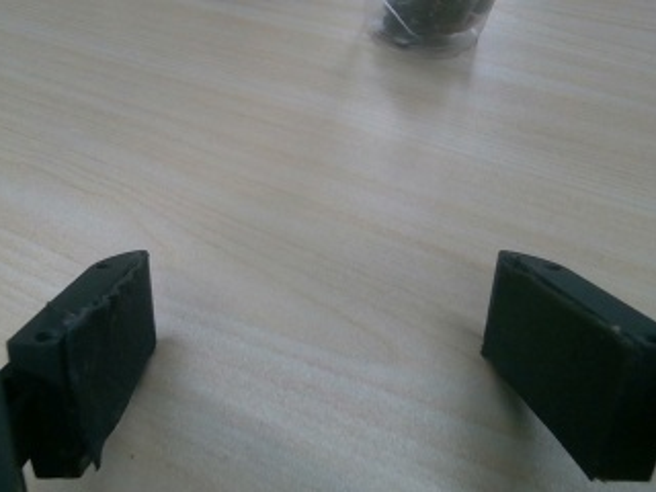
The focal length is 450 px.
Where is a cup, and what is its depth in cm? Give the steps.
Position in the image: (433, 21)
Edge pixels: (372, 28), (480, 28)
Size in pixels = 480 - 372 = 108 px
Actual size ~ 4.3 cm
Distance from the camera = focal length * actual size / size in pixels = 450 * 4.3 / 108 = 17.9 cm
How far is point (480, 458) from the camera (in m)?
0.090
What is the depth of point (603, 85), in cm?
17.0
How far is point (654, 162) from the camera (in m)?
0.144
